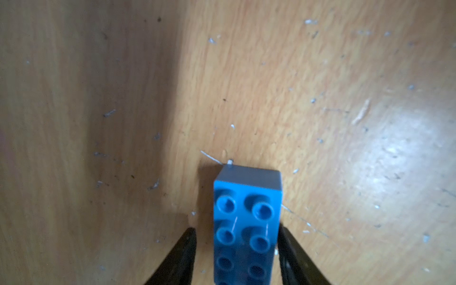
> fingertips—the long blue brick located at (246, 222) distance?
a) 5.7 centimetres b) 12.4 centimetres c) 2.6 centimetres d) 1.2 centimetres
c
